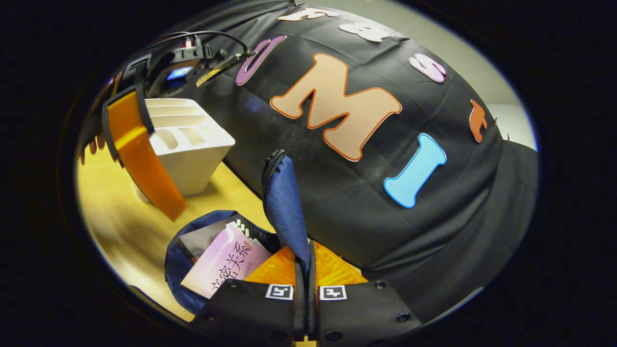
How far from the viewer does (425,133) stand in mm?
414

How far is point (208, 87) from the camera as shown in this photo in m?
0.526

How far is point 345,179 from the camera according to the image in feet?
1.646

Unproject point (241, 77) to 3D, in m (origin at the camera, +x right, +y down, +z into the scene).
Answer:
(-0.293, -0.495, 0.489)

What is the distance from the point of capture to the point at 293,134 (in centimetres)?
50.1

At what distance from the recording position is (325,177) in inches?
20.21

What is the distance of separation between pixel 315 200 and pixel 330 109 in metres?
0.351

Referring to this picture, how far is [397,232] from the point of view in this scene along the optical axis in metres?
0.506

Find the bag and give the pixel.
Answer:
(176, 270)

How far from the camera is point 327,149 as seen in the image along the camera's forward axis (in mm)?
491

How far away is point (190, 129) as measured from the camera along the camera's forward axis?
0.268m

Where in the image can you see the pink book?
[226, 264]

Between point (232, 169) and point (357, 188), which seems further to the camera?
point (232, 169)

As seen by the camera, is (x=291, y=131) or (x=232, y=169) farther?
(x=232, y=169)

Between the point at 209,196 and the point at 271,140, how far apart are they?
11.83 inches

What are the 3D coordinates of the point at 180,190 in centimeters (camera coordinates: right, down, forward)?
(-31.6, 3.5, 28.2)

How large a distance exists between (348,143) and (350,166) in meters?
0.086

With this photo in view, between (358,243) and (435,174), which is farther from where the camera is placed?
(358,243)

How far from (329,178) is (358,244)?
13.07 inches

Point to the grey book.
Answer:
[202,239]

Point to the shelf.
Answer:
(190,142)
